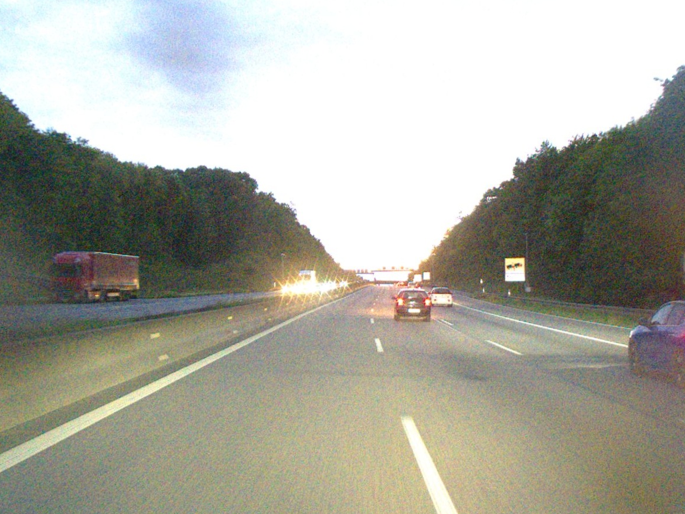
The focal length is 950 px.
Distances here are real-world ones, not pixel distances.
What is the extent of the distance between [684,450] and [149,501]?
5.28m

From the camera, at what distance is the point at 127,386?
566 inches

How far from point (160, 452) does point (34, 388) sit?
3007mm

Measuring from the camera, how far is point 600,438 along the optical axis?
9951 millimetres

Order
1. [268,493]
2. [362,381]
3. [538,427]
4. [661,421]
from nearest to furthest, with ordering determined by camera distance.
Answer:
[268,493], [538,427], [661,421], [362,381]

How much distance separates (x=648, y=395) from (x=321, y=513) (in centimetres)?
900

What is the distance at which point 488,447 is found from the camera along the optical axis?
9.20m

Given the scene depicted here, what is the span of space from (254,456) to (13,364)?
3543mm

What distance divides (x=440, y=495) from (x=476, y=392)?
7332mm

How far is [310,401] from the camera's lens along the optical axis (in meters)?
12.8

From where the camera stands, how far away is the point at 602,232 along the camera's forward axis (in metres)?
73.8

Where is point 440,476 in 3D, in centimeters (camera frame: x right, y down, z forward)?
(81, 172, 769)

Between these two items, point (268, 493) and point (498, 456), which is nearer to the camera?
point (268, 493)

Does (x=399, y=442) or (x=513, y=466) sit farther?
(x=399, y=442)

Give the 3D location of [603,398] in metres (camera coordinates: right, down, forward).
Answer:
(3.91, 2.01, 13.94)

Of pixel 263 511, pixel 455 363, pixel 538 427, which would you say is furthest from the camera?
pixel 455 363

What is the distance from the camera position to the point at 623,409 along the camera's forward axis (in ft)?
40.4

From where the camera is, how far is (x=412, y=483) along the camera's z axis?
24.4ft

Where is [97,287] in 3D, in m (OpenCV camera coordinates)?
(-20.36, 2.42, 79.80)

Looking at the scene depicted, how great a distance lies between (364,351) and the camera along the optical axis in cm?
2293

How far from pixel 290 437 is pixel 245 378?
6356mm

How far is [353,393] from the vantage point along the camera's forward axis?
13845 millimetres
